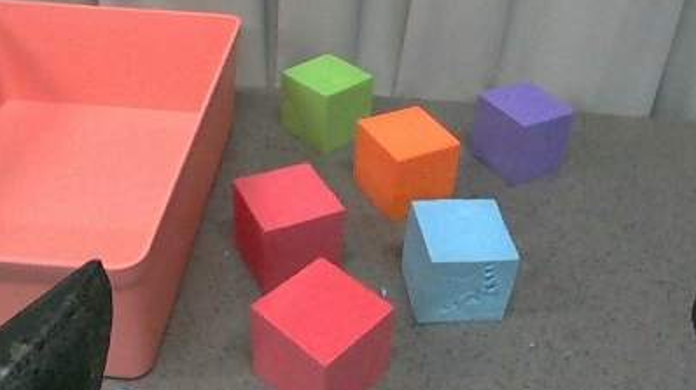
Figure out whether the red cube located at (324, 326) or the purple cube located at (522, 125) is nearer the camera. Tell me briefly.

The red cube, it seems.

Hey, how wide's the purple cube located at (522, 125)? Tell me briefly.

It's about 80 millimetres across.

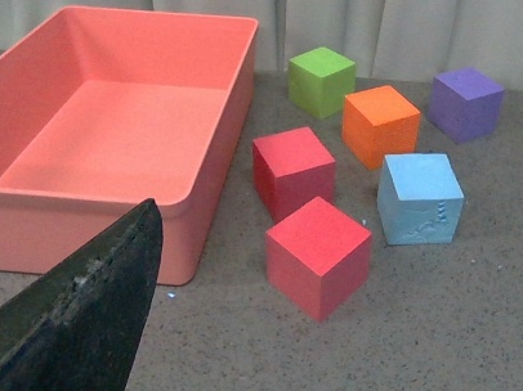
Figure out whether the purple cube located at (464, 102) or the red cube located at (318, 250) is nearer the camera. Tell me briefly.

The red cube, it seems.

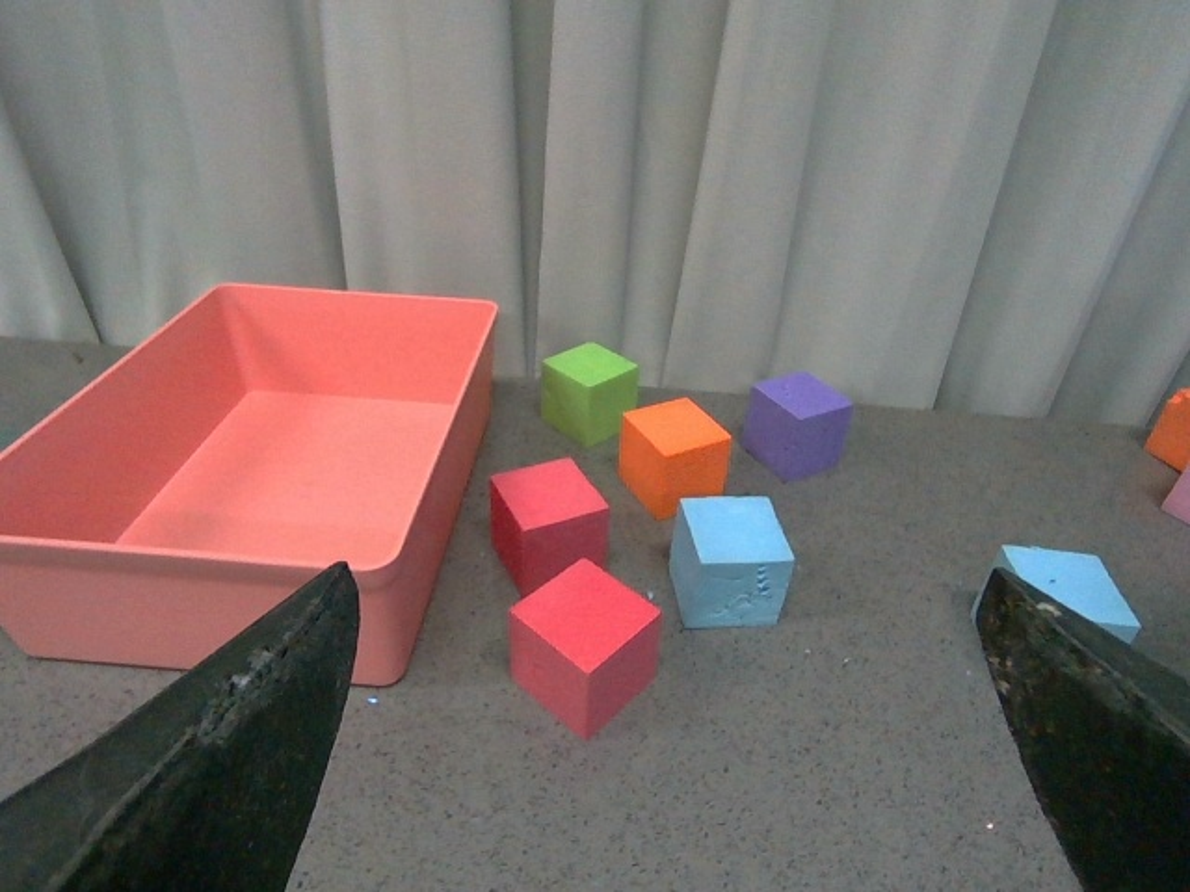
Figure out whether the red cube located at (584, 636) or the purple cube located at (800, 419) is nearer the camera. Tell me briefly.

The red cube, it seems.

